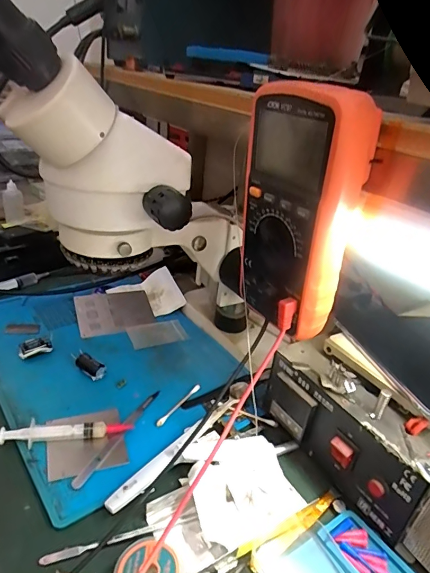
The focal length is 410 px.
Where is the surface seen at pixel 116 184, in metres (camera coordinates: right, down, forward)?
(-0.079, -0.081, 0.325)

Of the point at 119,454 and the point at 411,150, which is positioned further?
the point at 119,454

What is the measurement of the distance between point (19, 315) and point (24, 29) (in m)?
0.367

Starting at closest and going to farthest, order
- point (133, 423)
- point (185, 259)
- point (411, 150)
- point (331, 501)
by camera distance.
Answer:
point (411, 150), point (331, 501), point (133, 423), point (185, 259)

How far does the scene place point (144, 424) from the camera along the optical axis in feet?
1.311

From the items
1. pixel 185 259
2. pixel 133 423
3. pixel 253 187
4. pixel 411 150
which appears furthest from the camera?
pixel 185 259

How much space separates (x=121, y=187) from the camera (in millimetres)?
327

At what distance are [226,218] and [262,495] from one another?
10.43 inches

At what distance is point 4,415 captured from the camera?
15.62 inches

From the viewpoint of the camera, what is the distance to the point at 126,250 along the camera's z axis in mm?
360

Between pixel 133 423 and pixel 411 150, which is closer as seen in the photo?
pixel 411 150

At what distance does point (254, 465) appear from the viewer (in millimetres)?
364

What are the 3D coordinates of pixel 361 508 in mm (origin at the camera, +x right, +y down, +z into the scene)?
(120, 182, 333)

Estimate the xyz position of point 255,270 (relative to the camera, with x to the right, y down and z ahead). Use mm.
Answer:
(35, -13, 347)

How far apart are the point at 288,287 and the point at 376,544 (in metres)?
0.211

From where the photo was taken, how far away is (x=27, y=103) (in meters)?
0.296

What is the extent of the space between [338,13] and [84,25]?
17.98 inches

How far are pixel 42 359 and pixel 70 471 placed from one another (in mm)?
166

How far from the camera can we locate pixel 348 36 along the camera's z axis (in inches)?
20.56

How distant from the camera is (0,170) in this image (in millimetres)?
963

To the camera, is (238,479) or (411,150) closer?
(411,150)

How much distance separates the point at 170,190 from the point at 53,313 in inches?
12.26

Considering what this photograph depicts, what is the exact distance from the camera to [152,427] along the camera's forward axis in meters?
0.399
